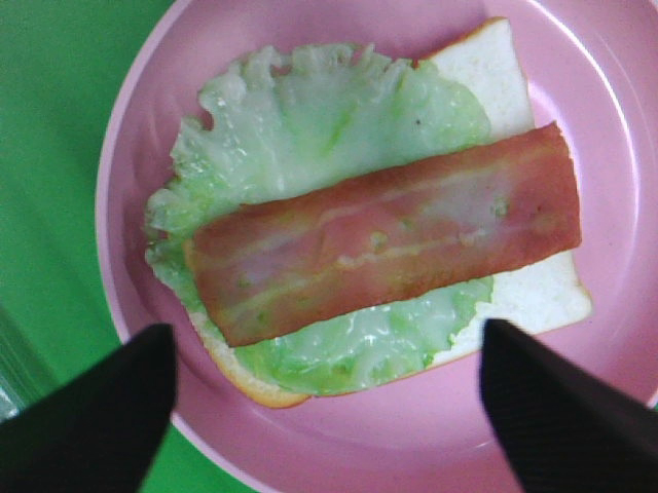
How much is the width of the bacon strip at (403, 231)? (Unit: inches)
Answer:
1.7 inches, roughly.
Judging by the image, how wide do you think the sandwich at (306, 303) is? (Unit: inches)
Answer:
Somewhere near 5.5 inches.
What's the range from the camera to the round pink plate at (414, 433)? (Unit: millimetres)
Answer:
197 millimetres, roughly.
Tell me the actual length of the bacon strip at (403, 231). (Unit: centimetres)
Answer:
It comes to about 12.6 centimetres.
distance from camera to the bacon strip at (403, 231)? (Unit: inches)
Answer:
Maybe 6.4 inches.
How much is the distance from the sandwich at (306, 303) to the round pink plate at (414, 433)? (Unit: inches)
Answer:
My estimate is 3.0 inches.
